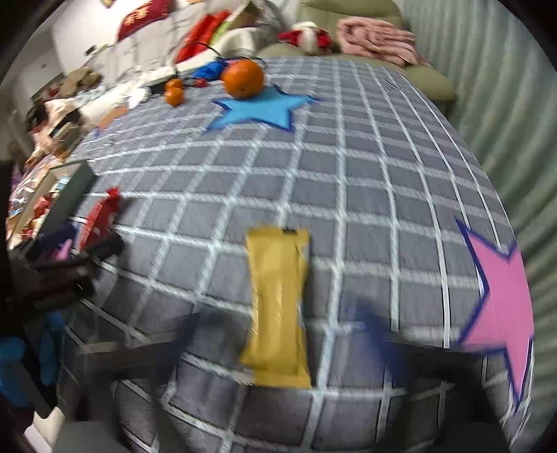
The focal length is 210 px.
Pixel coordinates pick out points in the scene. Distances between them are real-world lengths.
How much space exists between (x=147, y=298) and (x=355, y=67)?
0.556 m

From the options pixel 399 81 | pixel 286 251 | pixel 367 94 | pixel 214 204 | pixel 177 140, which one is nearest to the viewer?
pixel 286 251

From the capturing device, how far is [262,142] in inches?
7.82

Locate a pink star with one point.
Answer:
(501,303)

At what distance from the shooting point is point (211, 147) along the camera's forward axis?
20.2cm

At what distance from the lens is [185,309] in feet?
0.396

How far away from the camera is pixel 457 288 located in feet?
0.371

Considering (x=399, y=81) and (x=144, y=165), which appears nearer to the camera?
(x=144, y=165)

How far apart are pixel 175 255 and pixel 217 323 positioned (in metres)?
0.058

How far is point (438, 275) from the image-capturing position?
0.395 ft

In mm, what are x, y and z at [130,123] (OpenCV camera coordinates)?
(-284, -217, 288)

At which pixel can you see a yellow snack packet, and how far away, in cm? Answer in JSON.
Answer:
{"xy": [279, 303], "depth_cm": 11.0}

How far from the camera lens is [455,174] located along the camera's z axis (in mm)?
169

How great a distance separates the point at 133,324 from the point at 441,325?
0.207 metres

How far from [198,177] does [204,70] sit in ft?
1.144

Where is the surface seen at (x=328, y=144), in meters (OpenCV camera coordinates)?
(0.046, -0.091, 0.192)

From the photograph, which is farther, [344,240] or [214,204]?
[214,204]

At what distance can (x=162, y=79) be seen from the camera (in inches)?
13.16

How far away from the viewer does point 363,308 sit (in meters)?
0.116
